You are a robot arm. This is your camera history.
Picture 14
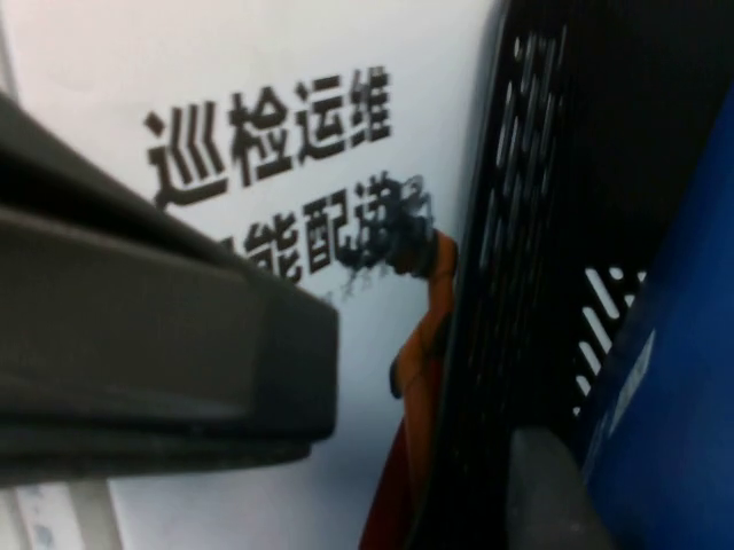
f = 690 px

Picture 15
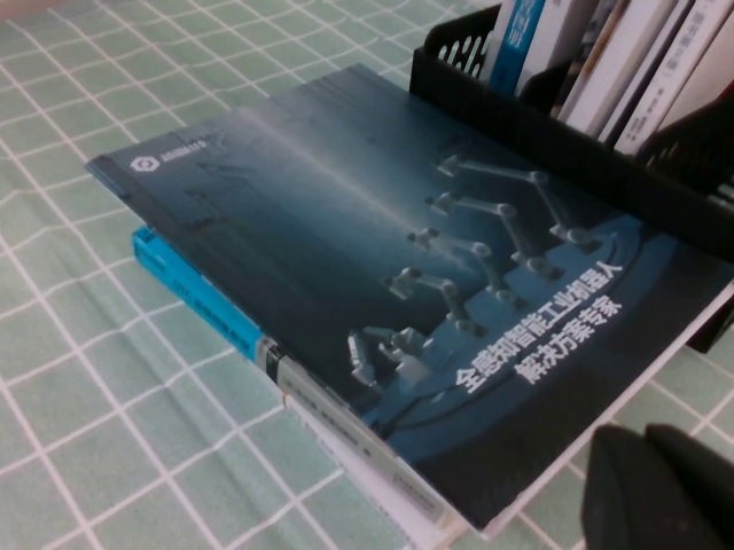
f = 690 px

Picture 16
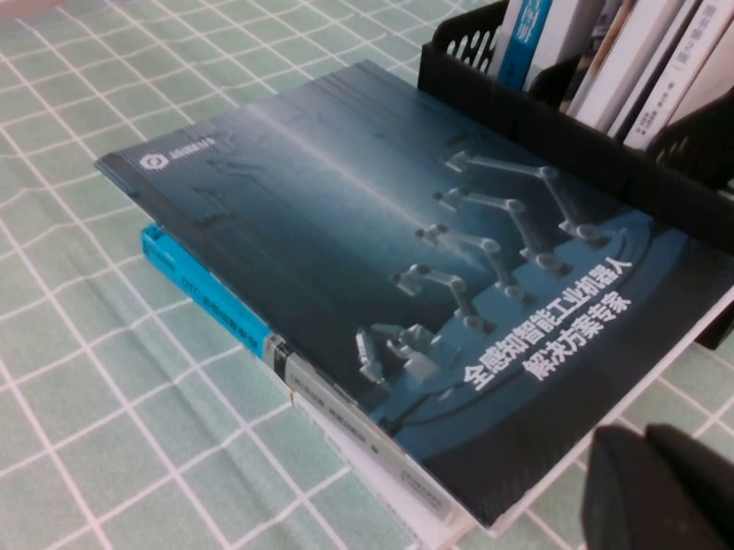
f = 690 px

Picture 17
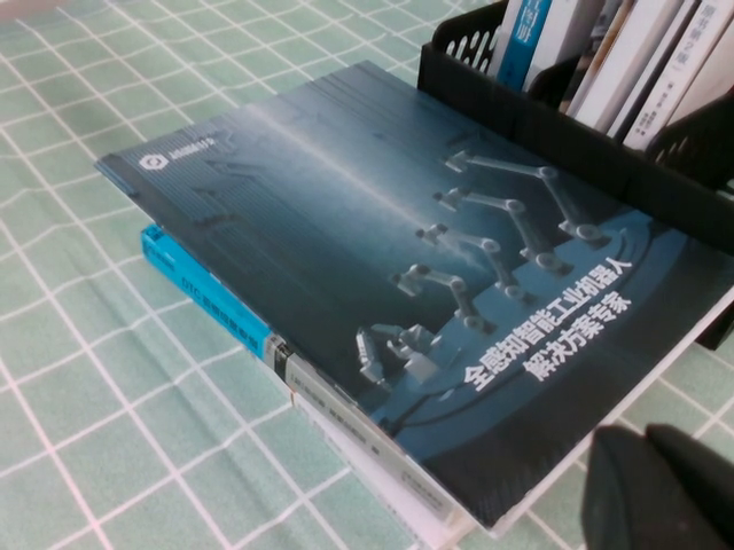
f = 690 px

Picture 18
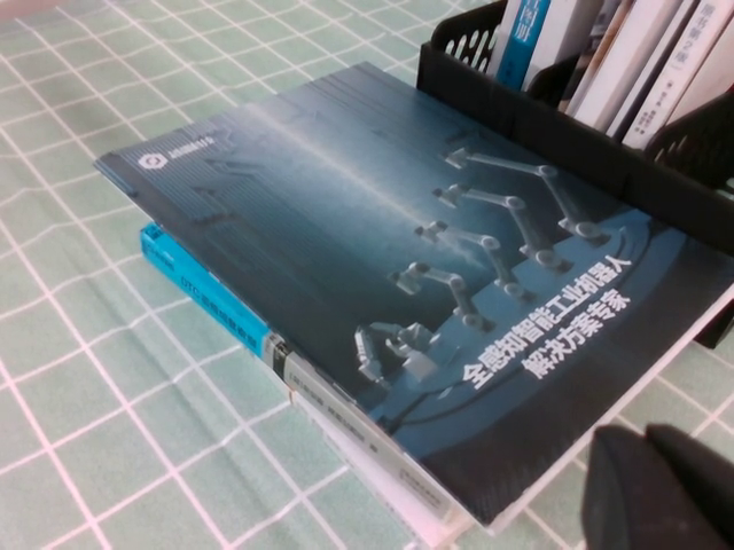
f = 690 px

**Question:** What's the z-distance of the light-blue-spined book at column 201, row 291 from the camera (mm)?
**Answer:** 416 millimeters

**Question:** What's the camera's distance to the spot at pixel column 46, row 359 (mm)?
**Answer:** 417 millimeters

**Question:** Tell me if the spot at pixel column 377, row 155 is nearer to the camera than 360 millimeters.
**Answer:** no

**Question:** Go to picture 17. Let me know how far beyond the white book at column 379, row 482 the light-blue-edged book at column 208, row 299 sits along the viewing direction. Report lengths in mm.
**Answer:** 59 millimeters

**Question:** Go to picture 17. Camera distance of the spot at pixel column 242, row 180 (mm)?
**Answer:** 447 millimeters

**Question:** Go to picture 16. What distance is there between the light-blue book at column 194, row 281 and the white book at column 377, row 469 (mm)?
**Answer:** 160 millimeters

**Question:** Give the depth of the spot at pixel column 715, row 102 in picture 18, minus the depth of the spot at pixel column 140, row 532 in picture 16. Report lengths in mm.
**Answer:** 95 millimeters

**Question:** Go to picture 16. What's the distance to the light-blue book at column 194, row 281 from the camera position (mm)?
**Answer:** 420 millimeters

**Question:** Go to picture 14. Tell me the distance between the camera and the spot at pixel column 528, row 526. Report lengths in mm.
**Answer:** 82 millimeters

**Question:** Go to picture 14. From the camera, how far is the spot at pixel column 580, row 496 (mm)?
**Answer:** 89 millimeters

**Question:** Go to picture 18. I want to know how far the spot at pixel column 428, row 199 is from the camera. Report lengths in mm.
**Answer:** 441 millimeters

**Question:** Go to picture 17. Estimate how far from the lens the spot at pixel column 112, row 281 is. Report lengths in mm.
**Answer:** 463 millimeters

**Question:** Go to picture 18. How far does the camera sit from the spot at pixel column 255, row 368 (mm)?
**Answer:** 417 millimeters

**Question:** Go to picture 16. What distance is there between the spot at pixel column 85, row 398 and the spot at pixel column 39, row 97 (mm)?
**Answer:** 322 millimeters

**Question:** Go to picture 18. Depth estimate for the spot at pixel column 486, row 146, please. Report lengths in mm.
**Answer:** 485 millimeters

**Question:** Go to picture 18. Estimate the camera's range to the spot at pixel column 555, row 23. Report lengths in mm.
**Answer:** 480 millimeters

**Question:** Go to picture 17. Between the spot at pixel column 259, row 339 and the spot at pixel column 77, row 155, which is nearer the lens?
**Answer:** the spot at pixel column 259, row 339

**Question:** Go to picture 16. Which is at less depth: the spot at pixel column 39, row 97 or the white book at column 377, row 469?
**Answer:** the white book at column 377, row 469

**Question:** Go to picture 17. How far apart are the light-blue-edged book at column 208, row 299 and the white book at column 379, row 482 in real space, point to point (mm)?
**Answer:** 149 millimeters

